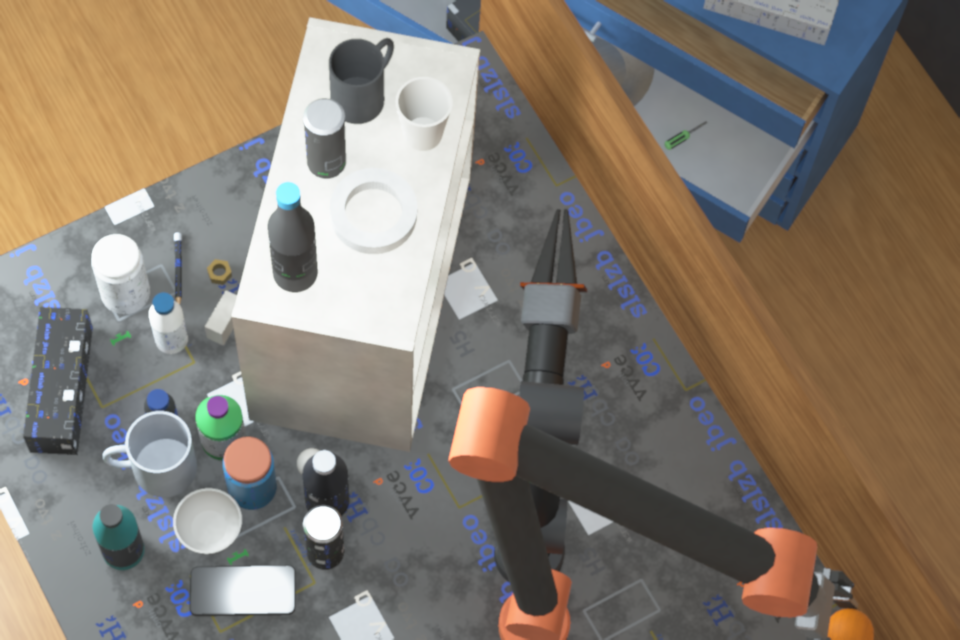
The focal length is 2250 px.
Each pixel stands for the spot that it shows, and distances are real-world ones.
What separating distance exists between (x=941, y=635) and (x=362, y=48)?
107.3 cm

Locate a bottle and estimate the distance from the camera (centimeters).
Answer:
(292, 241), 278.5 centimeters

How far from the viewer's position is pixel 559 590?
301.7 cm

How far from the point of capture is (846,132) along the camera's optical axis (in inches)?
161.30

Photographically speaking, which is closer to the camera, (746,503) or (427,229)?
(427,229)

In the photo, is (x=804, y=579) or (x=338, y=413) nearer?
(x=804, y=579)

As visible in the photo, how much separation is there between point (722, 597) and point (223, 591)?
70.1 cm

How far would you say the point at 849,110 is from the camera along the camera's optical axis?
12.900ft

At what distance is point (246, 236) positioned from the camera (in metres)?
3.367

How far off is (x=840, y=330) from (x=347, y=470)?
1273 millimetres

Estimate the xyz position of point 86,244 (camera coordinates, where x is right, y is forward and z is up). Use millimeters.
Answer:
(-586, 3352, 112)

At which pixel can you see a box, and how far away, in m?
(221, 319), 3.265 m

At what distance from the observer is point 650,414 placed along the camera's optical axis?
10.753 feet

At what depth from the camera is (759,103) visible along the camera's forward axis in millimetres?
3667

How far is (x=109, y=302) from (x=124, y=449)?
0.256 meters

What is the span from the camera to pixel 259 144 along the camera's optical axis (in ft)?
11.249

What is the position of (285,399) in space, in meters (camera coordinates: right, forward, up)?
(-0.272, 3.143, -0.111)

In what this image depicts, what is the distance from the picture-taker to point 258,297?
2.915 m

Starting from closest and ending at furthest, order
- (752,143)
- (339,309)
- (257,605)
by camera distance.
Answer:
(339,309)
(257,605)
(752,143)
